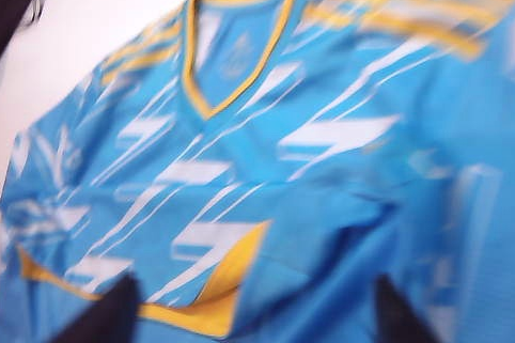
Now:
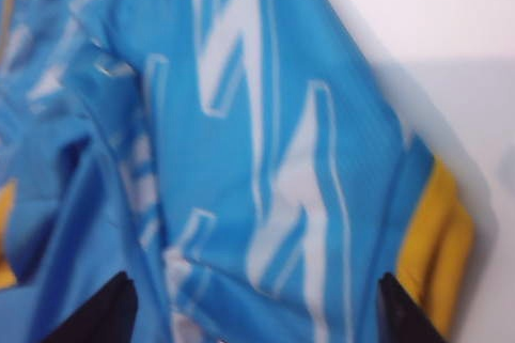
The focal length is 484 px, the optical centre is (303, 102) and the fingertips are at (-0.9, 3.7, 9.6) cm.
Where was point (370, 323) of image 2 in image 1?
out of view
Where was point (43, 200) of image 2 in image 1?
[291, 269]
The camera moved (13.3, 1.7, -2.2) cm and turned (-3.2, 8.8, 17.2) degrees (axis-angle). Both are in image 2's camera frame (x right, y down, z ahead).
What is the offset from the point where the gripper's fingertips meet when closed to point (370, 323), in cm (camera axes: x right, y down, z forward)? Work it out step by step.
Match in image 1: out of view, so can't triangulate
Depth ≈ 17.8 cm
Right of the camera = (x - centre x) × depth / focal length = (370 - 303) × 17.8 / 484 = 2.5 cm
Down from the camera = (y - centre y) × depth / focal length = (323 - 102) × 17.8 / 484 = 8.1 cm
Offset = (right, down, depth) - fingertips = (2.5, 8.1, 17.8) - (-0.9, 3.7, 9.6) = (3.4, 4.4, 8.2) cm
Is that point where the fingertips would close? no
